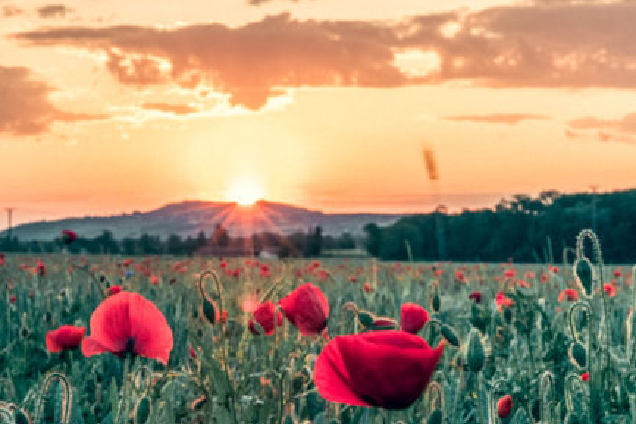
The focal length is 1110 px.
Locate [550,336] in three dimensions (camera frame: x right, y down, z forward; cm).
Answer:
(94, 51, 455)

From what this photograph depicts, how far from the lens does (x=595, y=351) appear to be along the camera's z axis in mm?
3643

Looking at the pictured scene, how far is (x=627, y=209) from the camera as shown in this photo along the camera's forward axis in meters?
60.1

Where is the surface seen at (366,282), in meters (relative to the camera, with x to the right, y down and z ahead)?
(0.31, 0.46, 7.21)

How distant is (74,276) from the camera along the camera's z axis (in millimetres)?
8315

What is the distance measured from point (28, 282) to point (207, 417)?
508 cm

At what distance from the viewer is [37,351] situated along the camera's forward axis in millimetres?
4846

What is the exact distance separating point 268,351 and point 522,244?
51313 millimetres

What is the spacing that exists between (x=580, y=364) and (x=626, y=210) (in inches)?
2301

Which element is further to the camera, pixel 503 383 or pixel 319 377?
pixel 503 383

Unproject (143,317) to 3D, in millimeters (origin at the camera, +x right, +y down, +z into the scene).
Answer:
(-412, 250, 2592)

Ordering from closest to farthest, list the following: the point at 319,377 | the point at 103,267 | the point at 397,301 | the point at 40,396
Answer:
1. the point at 319,377
2. the point at 40,396
3. the point at 397,301
4. the point at 103,267

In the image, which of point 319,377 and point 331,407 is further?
point 331,407

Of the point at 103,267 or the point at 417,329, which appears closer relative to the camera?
the point at 417,329

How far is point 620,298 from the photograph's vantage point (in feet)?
22.4

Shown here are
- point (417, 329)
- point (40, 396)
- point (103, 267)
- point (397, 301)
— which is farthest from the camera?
point (103, 267)

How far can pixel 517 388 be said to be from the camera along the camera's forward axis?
3.71 metres

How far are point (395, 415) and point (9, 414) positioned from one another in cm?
94

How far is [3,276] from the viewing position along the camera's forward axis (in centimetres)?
871

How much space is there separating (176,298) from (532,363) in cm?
306

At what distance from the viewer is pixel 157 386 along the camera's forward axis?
317cm

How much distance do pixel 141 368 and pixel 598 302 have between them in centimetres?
160

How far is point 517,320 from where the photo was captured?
188 inches
